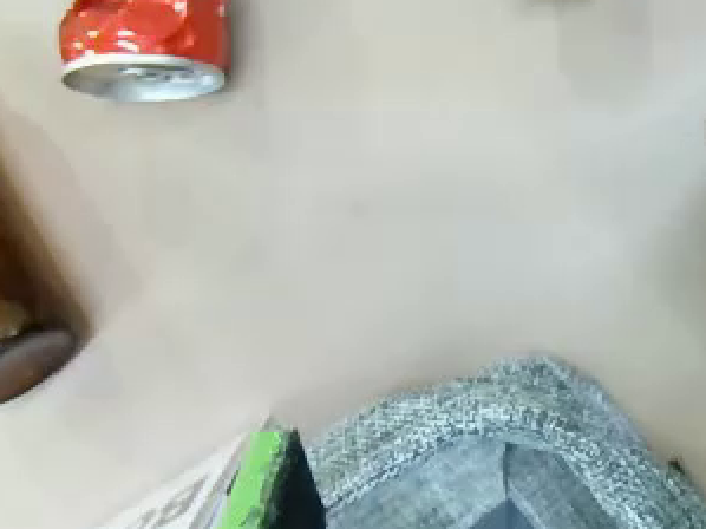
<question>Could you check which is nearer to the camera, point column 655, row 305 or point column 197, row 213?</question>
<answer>Point column 655, row 305 is nearer the lens.</answer>
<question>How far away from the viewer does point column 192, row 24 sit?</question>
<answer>24.4 cm.</answer>
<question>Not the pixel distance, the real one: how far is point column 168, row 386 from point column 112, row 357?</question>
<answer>2.5 cm or so.</answer>
